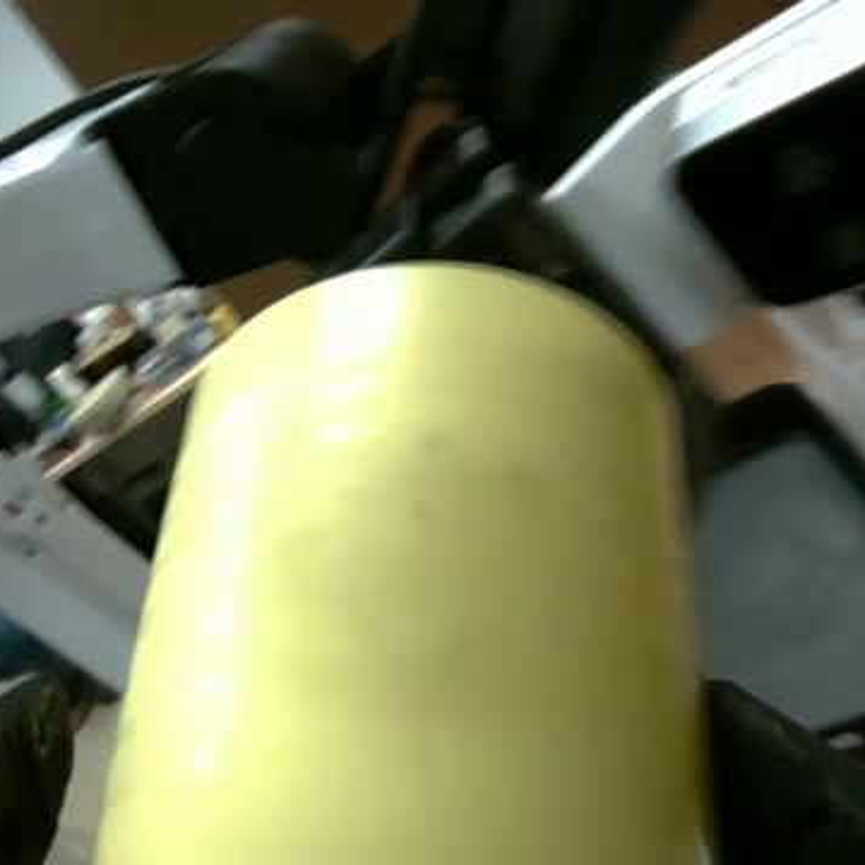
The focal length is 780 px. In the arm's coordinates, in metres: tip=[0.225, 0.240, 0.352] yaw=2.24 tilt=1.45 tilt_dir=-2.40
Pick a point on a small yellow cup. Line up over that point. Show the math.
Small yellow cup: pixel (412, 553)
Where the gripper would land: (377, 716)
Gap right in the image ≈ 0.017 m
Gap up in the image ≈ 0.001 m
Image right, in the arm's axes = (cos(yaw), sin(yaw)) = (cos(2.24), sin(2.24)) = (-0.620, 0.784)
Image up, in the arm's axes = (-sin(yaw), cos(yaw)) = (-0.784, -0.620)
Move = gap right × image right + gap up × image up = 0.017 × (-0.620, 0.784) + 0.001 × (-0.784, -0.620) = (-0.011, 0.013) m
New position = tip + move = (0.225, 0.240) + (-0.011, 0.013) = (0.214, 0.253) m
Length of the move = √((-0.011)² + 0.013²) = 0.017 m
Lined up already (within 0.02 m)? 0.017 < 0.02, so yes
